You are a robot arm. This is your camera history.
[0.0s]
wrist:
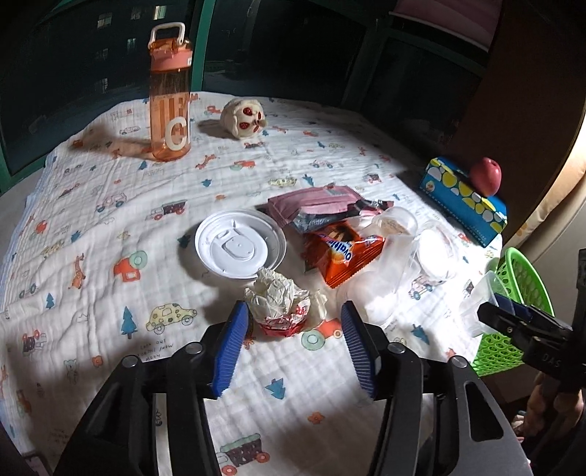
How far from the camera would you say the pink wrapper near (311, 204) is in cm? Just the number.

25.8

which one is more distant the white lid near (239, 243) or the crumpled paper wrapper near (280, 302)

white lid

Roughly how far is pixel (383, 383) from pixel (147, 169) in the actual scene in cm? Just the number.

40.5

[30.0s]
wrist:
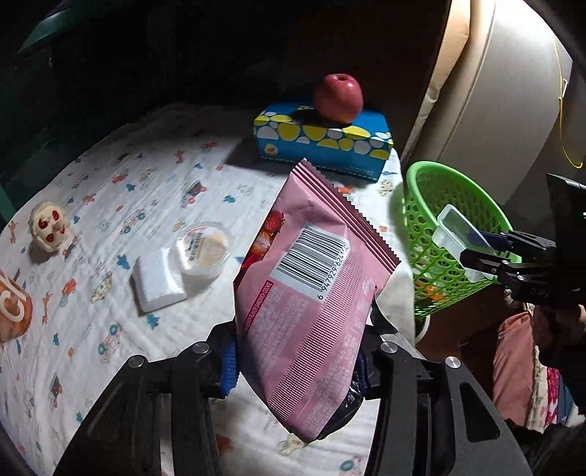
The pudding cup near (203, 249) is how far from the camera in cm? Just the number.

23.1

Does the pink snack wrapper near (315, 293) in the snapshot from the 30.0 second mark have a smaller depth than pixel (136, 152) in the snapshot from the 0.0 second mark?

Yes.

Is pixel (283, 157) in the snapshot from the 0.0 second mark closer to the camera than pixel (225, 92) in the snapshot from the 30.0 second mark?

Yes.

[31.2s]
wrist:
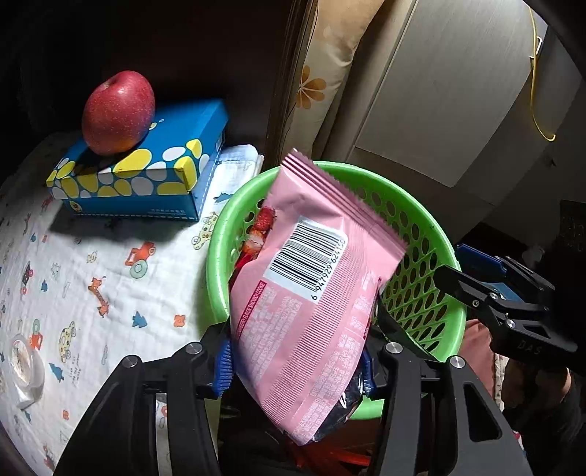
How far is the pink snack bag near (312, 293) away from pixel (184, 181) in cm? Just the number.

15.8

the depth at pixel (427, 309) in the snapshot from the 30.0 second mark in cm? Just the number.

37.4

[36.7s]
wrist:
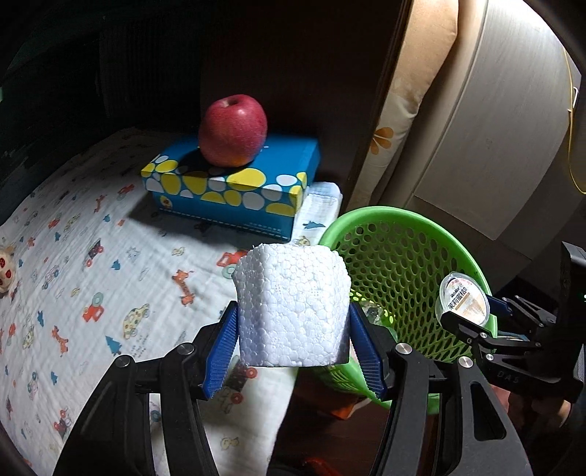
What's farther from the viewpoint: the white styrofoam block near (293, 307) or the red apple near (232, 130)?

red apple

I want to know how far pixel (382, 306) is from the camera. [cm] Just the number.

43.0

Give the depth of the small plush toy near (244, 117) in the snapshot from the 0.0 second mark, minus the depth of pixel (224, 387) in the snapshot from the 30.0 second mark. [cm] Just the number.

30.6

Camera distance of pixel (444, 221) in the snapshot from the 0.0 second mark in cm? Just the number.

39.3

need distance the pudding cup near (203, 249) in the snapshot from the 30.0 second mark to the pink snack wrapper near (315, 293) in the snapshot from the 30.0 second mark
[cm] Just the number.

18.3

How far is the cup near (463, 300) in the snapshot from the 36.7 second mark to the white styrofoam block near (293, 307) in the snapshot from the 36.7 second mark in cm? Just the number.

18.9

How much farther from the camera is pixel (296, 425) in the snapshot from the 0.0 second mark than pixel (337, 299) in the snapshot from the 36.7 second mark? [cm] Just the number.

3.4

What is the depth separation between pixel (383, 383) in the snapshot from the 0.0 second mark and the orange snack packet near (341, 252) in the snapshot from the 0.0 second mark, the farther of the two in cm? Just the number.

14.1

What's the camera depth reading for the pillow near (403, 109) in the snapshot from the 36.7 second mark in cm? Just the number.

47.0

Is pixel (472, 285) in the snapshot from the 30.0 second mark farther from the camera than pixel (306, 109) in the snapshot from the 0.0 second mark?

No.

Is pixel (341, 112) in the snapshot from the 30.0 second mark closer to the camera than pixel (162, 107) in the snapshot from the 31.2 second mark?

No.

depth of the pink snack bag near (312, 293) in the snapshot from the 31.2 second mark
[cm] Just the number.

8.1

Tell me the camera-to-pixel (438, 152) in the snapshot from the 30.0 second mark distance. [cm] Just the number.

60.6

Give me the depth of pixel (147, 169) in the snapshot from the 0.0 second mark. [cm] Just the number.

30.3

